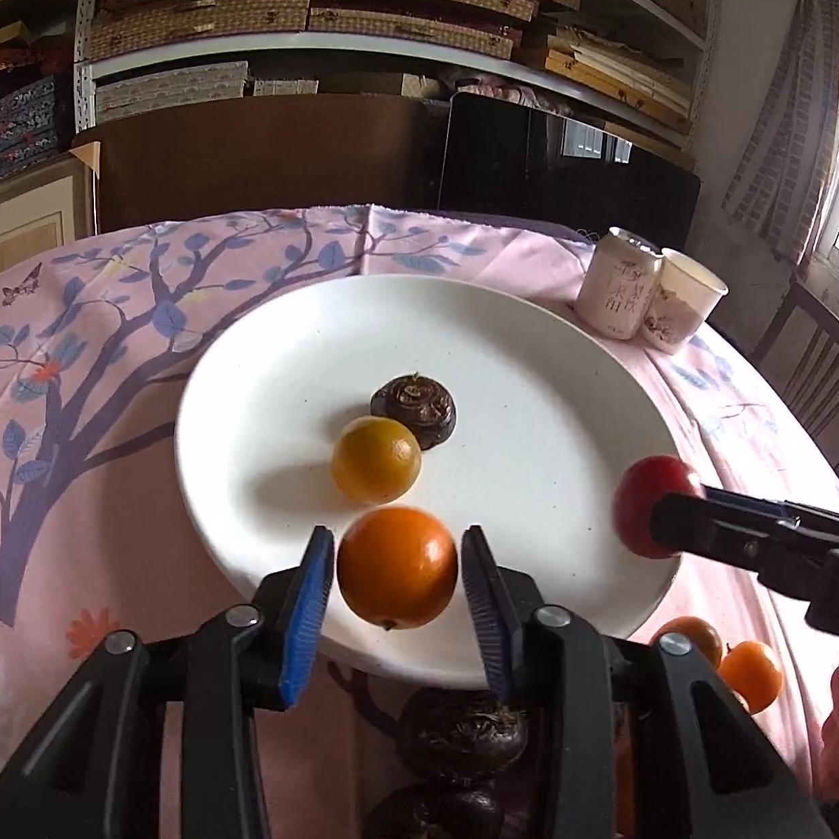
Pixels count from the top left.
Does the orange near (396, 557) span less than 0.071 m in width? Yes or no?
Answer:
Yes.
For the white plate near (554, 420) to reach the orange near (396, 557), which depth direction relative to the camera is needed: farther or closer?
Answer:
Closer.
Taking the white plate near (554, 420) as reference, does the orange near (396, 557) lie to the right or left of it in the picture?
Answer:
Left.
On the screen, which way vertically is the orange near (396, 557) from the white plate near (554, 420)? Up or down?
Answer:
Down.
